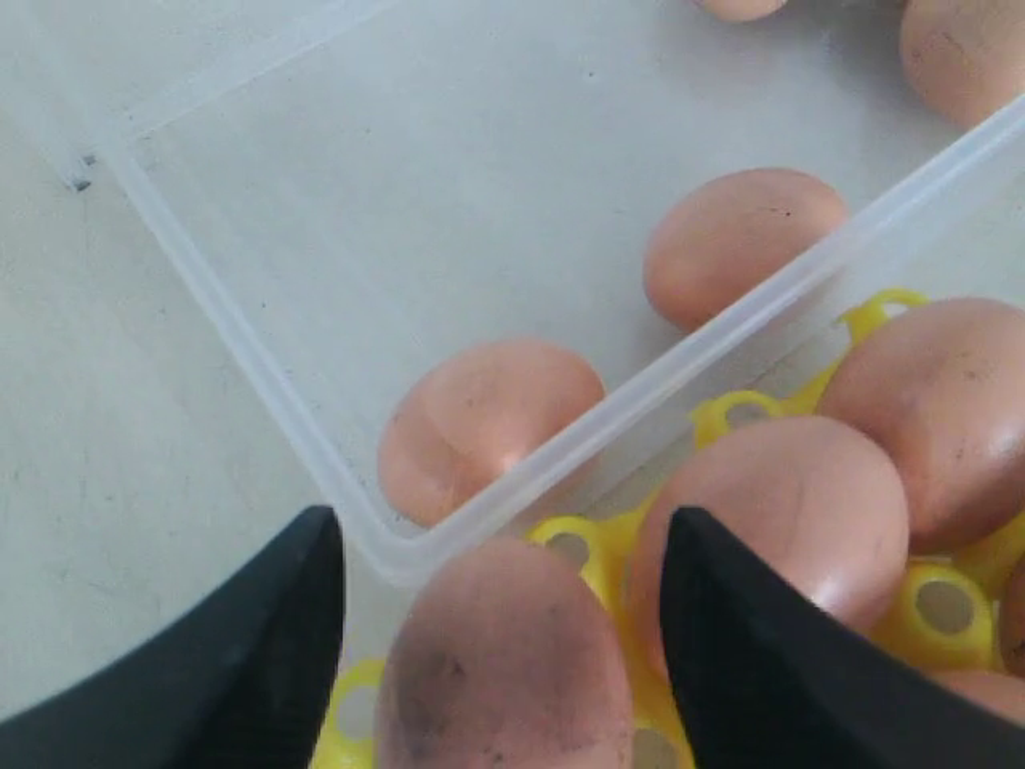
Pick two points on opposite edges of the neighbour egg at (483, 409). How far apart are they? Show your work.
Actual size: about 5.5 cm
Endpoints: (381, 487), (564, 349)
Size in the image = sqrt((564 - 381)^2 + (487 - 349)^2) = 229 px
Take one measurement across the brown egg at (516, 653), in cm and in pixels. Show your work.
Actual size: about 3.8 cm
Endpoints: (389, 653), (620, 653)
Size in the image = 620 - 389 = 231 px
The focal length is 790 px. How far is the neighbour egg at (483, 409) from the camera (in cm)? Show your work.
Depth = focal length * actual size / size in the image = 790 * 5.5 / 229 = 19.0 cm
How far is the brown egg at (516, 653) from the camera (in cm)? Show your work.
Depth = focal length * actual size / size in the image = 790 * 3.8 / 231 = 13.0 cm
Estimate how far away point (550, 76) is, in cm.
30.1
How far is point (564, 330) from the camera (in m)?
0.240
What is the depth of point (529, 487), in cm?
15.8
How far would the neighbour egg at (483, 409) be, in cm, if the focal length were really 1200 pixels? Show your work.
Depth = focal length * actual size / size in the image = 1200 * 5.5 / 229 = 28.8 cm
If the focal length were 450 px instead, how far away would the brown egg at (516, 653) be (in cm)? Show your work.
Depth = focal length * actual size / size in the image = 450 * 3.8 / 231 = 7.4 cm
